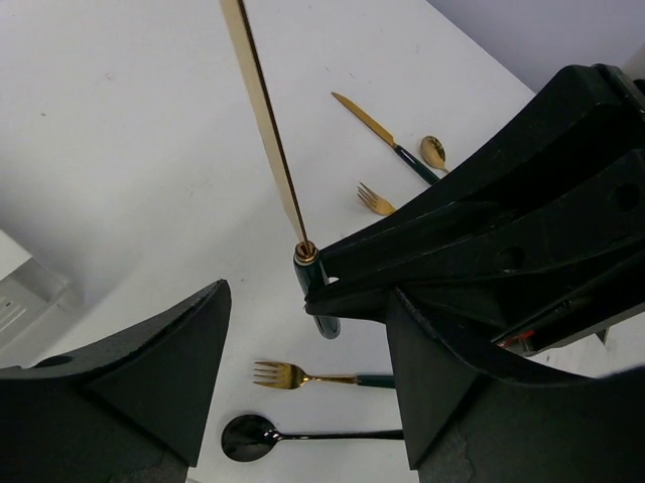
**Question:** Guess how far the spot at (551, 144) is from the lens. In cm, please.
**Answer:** Close to 12.0 centimeters.

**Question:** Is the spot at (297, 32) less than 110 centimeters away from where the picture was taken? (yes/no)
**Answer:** Yes.

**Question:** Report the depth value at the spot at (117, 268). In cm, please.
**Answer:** Its depth is about 37.4 centimeters.

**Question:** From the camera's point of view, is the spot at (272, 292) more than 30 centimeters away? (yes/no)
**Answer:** Yes.

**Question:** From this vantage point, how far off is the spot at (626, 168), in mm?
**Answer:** It's 101 millimeters away.

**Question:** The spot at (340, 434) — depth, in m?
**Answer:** Estimated at 0.383 meters.

